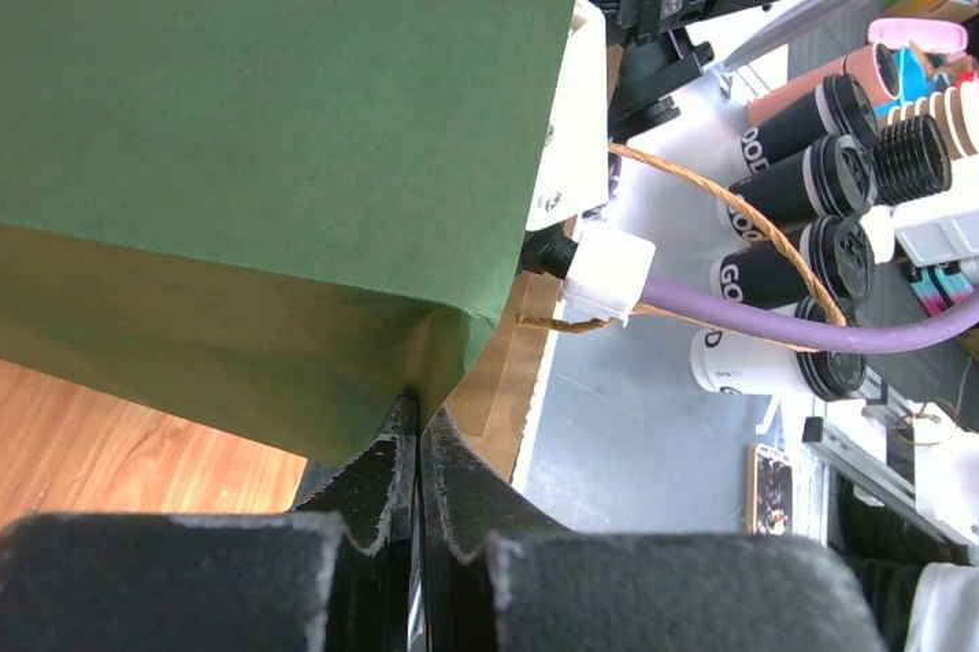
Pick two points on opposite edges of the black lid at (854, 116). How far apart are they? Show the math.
Actual size ≈ 8.1 cm
Endpoints: (836, 74), (869, 148)
Size in pixels = √((869 − 836)² + (148 − 74)²) = 81 px
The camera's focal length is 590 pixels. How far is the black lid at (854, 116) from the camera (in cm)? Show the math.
Depth = focal length × actual size / size in pixels = 590 × 8.1 / 81 = 59.0 cm
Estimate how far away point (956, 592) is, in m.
0.773
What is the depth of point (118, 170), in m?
0.107
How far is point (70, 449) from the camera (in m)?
0.279
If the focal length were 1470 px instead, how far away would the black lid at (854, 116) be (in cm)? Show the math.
Depth = focal length × actual size / size in pixels = 1470 × 8.1 / 81 = 147.0 cm
